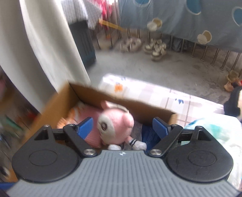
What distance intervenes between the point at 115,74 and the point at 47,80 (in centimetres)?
60.8

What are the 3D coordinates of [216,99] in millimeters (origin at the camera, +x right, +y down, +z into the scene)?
(798, 46, 716)

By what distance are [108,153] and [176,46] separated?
136.1 centimetres

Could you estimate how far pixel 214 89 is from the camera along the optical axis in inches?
30.66

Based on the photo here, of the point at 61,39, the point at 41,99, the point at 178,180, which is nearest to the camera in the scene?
the point at 178,180

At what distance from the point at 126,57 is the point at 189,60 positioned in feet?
2.328

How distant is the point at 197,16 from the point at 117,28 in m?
1.029

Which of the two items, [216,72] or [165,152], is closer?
[165,152]

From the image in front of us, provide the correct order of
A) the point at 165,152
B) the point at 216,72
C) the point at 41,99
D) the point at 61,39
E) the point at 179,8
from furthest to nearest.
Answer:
the point at 216,72 → the point at 179,8 → the point at 41,99 → the point at 61,39 → the point at 165,152

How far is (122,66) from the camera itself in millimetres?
1114

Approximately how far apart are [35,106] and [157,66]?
43.22 inches

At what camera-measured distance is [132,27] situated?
1.210 metres

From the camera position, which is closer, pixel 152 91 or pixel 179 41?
pixel 152 91

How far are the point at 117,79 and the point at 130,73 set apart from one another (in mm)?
619

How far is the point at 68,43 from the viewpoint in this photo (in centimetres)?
60.2

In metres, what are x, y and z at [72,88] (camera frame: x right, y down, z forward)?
(-0.157, -0.018, 0.325)

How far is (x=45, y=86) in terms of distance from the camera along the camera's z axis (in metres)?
0.654

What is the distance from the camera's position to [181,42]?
105.3cm

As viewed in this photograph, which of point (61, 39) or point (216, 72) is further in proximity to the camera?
point (216, 72)

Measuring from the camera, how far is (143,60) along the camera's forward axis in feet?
3.695

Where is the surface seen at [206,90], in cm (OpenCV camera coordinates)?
(73.8, -3.5, 79.2)

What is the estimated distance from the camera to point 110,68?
1117 millimetres

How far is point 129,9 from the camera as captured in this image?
41.20 inches
